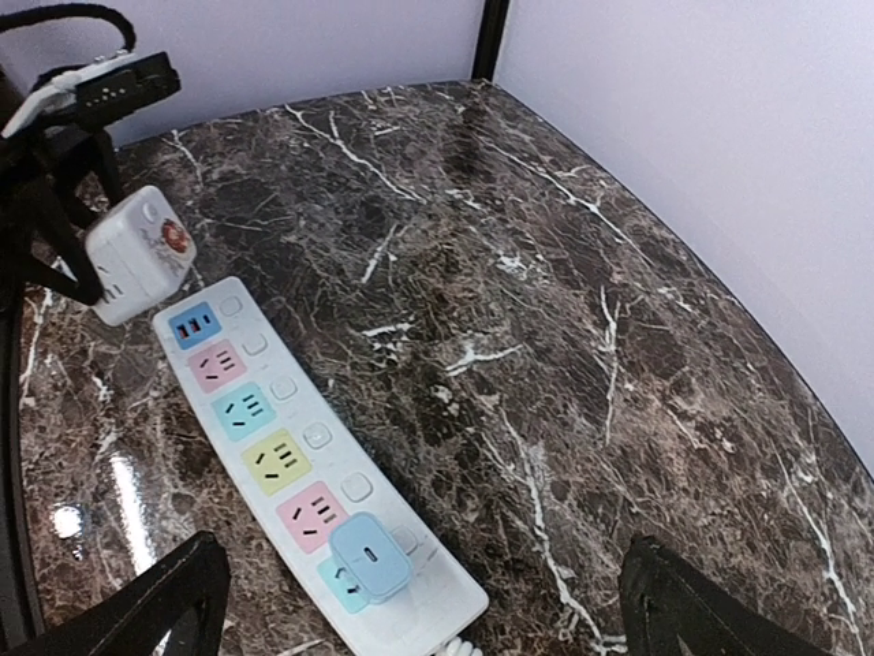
Would the blue charger be described as being to the right of the gripper? Return a boolean.
Answer:
false
What lateral direction should the gripper take to approach the white power strip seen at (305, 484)?
Answer:
left
